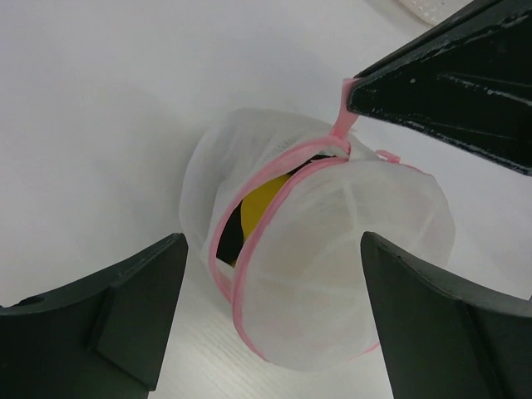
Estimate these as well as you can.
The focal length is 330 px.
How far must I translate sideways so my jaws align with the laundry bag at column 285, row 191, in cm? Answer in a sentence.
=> I'd say 0.7 centimetres to the right.
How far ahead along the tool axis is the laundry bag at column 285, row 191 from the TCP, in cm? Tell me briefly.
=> 3.3 centimetres ahead.
